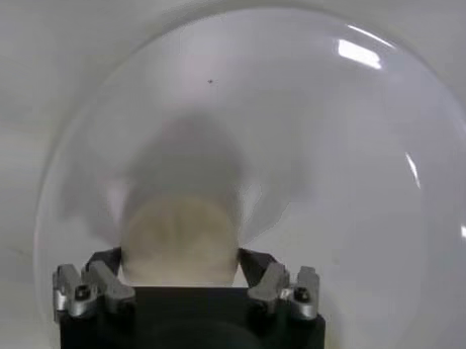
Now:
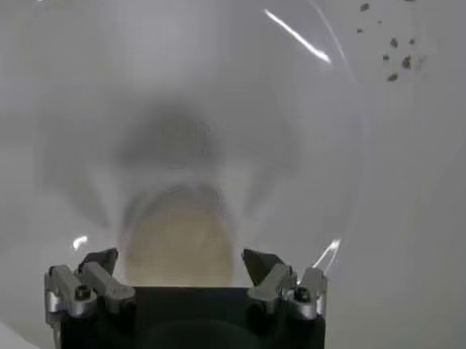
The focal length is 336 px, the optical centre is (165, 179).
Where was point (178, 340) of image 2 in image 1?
on the gripper
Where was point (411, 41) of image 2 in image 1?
out of view
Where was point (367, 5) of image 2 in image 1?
out of view
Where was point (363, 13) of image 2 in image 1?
out of view
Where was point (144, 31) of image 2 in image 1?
[260, 119]
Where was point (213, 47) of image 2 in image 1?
[332, 137]
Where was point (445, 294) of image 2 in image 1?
out of view
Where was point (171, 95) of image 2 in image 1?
[282, 186]
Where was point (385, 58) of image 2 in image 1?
out of view
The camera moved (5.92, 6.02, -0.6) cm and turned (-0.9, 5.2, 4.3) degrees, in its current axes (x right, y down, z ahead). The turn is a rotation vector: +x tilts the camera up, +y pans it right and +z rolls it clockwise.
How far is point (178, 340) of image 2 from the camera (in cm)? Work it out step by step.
Match in image 1: it moves with the camera, so can't triangulate
Depth by eye: about 13.0 cm
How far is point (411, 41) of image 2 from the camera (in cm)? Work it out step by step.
Match in image 1: out of view, so can't triangulate
Depth by eye: about 28.3 cm
